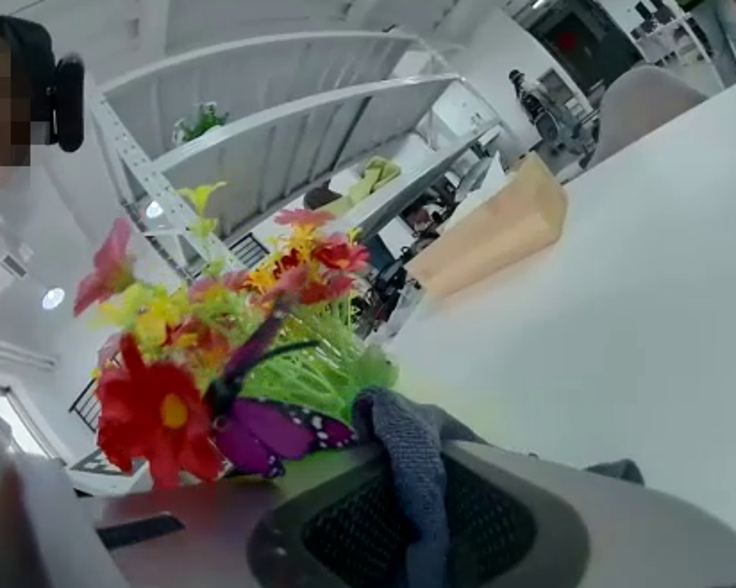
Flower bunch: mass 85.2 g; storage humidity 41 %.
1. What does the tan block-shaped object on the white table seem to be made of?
It looks like it is made of brown paper or cardboard.
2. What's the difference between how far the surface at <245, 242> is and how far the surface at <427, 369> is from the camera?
654.2 cm
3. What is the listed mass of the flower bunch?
The listed mass of the flower bunch is 85.2 g.
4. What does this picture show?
It shows bright flowers with a purple butterfly and a grey-blue cloth beside a white table, in a room with white metal shelving.
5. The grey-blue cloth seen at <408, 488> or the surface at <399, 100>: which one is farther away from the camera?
the surface at <399, 100>
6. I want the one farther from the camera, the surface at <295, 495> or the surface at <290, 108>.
the surface at <290, 108>
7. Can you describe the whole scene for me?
The view is tilted and shows a bright indoor space with a white table, and colourful artificial-looking flowers with a purple butterfly close to the camera. A grey-blue cloth hangs over a dark mesh-like opening at the bottom, and a tan box-like object sits on the table. Behind them are a white metal shelf unit, a grey chair and some equipment, with part of a person at the left edge.
